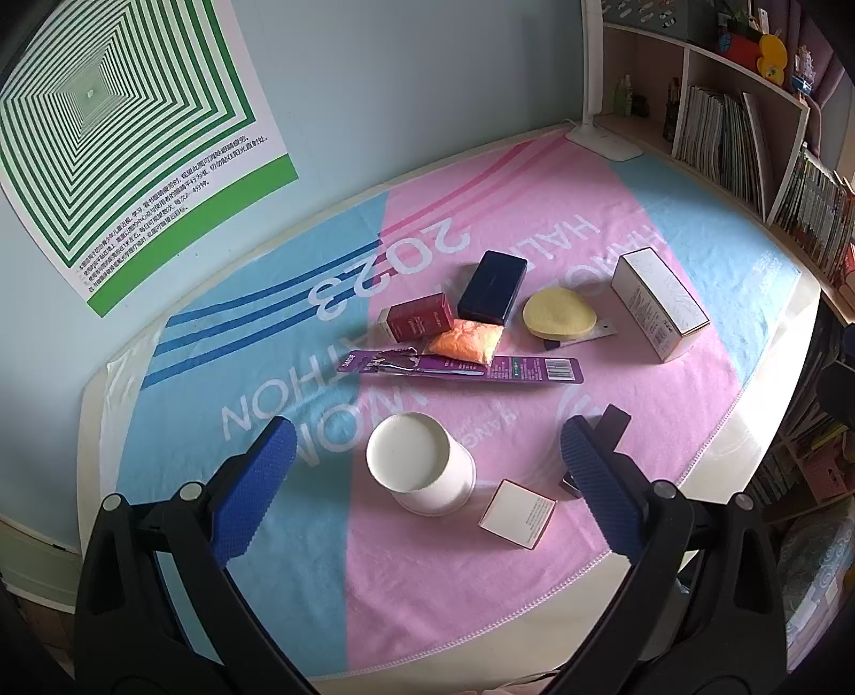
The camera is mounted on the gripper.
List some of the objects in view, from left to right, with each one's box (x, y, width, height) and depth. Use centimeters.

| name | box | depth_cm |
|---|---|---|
| purple toothbrush package | [337, 348, 247, 36] | 31.1 |
| white paper cup | [367, 412, 109, 104] | 18.7 |
| dark red box | [378, 292, 75, 51] | 30.6 |
| orange foam package | [427, 319, 76, 46] | 29.9 |
| black rectangular box | [457, 251, 70, 75] | 32.9 |
| small white box | [479, 479, 77, 71] | 19.3 |
| yellow round sponge | [523, 287, 73, 54] | 31.0 |
| small white box | [611, 247, 99, 115] | 24.1 |

